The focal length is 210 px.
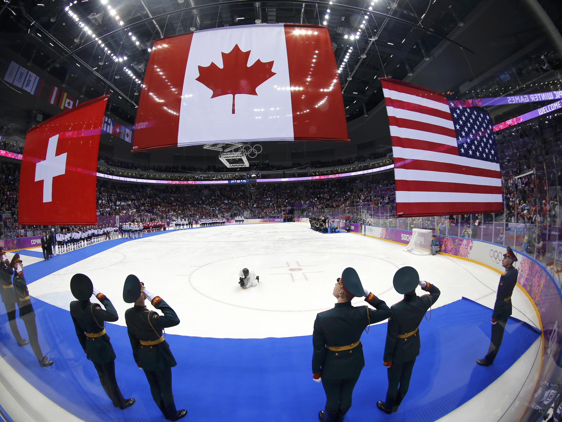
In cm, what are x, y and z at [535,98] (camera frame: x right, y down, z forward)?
(272, -120, 236)

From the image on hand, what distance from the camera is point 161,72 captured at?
95.2 inches

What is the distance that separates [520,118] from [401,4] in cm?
1101

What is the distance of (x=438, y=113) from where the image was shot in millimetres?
2617

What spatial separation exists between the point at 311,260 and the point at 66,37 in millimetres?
9595

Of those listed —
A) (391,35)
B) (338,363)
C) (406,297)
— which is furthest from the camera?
(391,35)

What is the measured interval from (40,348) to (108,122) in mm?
6225

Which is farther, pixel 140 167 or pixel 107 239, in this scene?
pixel 140 167

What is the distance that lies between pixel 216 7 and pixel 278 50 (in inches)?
351

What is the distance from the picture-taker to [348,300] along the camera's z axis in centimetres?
187

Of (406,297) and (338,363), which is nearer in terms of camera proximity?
(338,363)

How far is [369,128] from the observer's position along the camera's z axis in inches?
1368

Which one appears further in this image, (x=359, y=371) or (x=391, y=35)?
(x=391, y=35)

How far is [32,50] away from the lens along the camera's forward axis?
294cm

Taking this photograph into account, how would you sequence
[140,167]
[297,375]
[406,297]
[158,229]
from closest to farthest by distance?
[406,297], [297,375], [158,229], [140,167]

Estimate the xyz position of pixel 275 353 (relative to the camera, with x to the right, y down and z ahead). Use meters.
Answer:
(-0.09, 2.11, 3.18)

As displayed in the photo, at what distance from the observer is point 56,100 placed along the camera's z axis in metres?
3.79

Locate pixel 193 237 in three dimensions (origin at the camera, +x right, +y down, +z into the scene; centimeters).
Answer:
(-768, 233, 1844)

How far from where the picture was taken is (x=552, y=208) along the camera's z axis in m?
2.41

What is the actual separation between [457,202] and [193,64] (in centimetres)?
342

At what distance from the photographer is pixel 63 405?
89.4 inches

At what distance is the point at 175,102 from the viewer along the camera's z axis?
2249mm

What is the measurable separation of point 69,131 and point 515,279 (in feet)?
19.0
